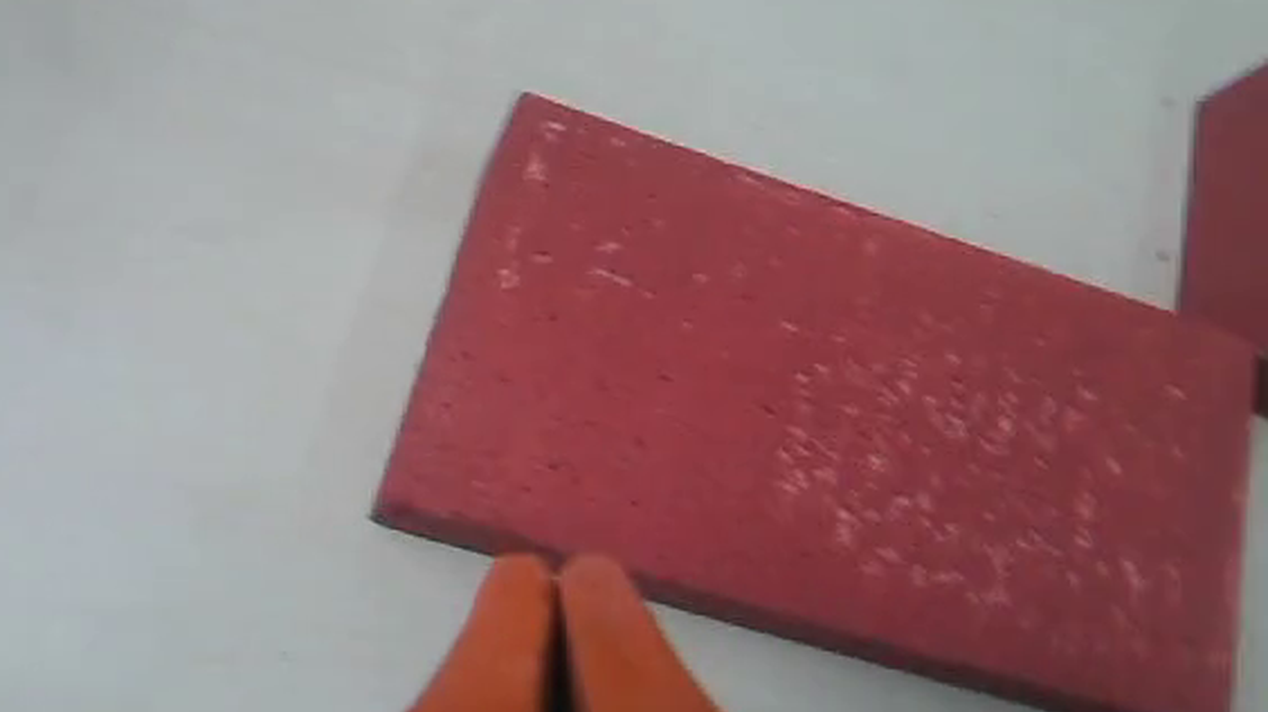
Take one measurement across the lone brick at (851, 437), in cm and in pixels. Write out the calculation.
Physical size ≈ 23.8 cm
Opposite edges: (444, 304), (1237, 564)
Size in the image = √((1237 - 444)² + (564 - 304)²) = 835 px
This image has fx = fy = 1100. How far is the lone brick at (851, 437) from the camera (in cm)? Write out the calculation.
Depth = focal length · physical size / size in the image = 1100 · 23.8 / 835 = 31.4 cm
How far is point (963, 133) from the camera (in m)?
0.40
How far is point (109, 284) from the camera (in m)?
0.31
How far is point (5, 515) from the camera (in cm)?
29.1
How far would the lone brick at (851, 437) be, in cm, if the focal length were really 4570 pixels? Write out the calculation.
Depth = focal length · physical size / size in the image = 4570 · 23.8 / 835 = 130.3 cm
